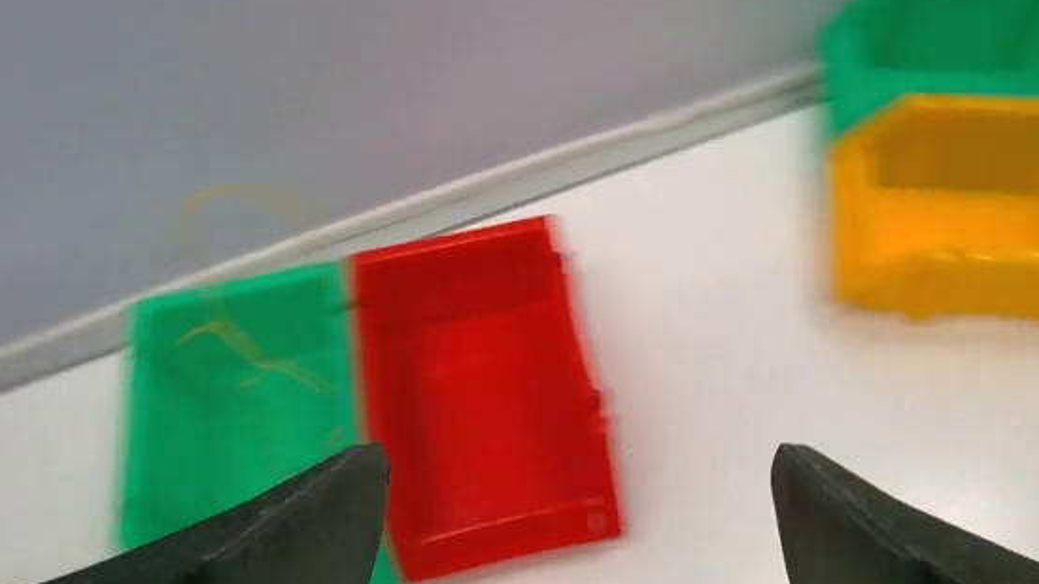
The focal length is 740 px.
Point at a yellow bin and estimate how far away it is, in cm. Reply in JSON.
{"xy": [983, 205], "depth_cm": 50.9}
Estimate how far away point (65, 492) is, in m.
0.447
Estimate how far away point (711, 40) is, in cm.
54.6
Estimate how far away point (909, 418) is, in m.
0.444
